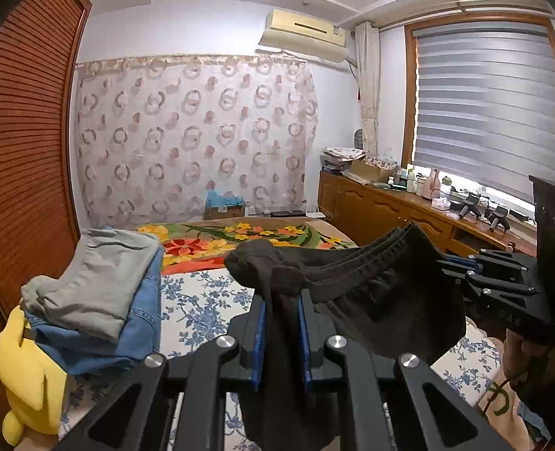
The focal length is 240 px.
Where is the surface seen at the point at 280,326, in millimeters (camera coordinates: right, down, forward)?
(1, 49, 108)

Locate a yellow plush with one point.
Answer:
(28, 368)

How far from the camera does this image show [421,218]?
52.27 inches

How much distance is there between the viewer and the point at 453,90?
125.3 cm

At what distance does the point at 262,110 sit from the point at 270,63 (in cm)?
49.2

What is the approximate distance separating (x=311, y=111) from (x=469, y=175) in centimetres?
156.2

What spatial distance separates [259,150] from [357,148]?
1072mm

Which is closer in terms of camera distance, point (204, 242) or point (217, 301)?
point (217, 301)

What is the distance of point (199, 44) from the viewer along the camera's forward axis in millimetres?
1545

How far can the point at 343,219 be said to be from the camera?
7.049 ft

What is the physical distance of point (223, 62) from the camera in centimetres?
168.8

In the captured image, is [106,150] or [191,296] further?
[106,150]

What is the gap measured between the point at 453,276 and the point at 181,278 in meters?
0.452

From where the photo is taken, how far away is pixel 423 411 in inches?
1.52

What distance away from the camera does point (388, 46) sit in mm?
1648

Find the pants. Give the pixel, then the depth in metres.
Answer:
[377, 287], 0.174 metres

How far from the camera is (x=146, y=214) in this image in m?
1.912

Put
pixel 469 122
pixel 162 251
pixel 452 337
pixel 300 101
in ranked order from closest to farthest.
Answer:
pixel 452 337 < pixel 162 251 < pixel 469 122 < pixel 300 101

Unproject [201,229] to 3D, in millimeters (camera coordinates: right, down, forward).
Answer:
(-457, 24, 1362)
